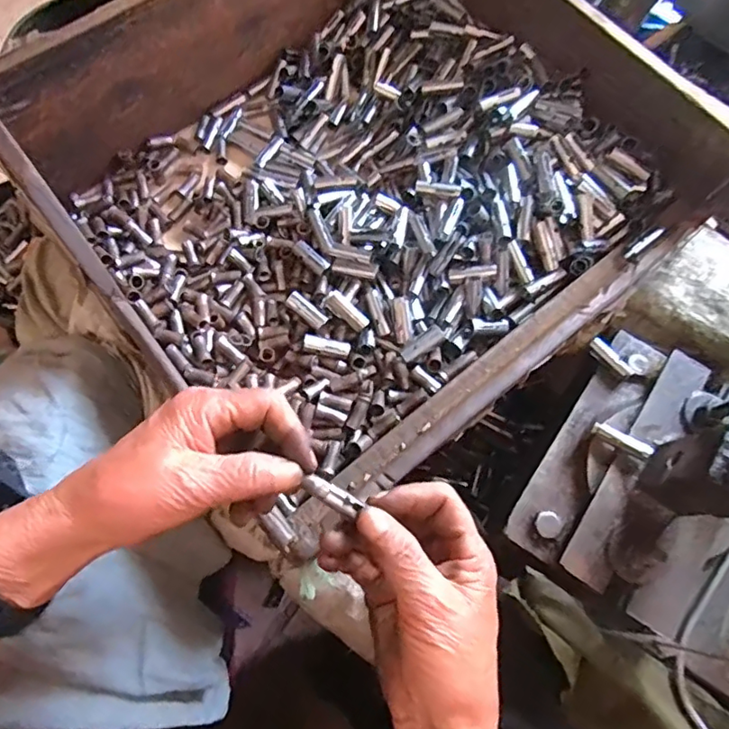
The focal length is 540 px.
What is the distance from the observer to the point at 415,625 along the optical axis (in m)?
0.271

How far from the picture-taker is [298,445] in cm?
28.4

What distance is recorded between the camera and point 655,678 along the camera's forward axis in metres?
0.390

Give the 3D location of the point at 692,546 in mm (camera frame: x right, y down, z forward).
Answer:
(233, 131, 414)

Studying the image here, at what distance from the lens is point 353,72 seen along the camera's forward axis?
533mm

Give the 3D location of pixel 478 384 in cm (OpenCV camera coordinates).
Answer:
(8.1, 1.4, 40.5)

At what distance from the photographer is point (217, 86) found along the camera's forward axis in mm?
500

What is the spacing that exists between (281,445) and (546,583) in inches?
8.92

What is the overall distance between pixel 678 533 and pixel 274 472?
31.4 centimetres

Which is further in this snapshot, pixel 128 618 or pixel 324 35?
pixel 324 35

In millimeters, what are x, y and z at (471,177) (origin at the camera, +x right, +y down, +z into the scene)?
(88, -157, 466)

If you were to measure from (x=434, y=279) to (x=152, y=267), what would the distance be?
239mm

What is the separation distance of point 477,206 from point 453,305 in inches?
3.26

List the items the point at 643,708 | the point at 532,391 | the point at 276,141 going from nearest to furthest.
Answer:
the point at 643,708, the point at 276,141, the point at 532,391

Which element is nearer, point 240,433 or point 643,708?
point 240,433

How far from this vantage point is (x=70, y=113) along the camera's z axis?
408 millimetres

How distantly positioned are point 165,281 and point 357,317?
0.157 m

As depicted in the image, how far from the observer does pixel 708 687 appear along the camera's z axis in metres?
0.407

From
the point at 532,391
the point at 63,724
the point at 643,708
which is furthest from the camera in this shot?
the point at 532,391

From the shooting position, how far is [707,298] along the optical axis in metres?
0.491

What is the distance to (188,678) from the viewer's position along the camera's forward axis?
0.369 metres

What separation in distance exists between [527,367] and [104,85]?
0.391m

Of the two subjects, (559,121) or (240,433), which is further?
(559,121)
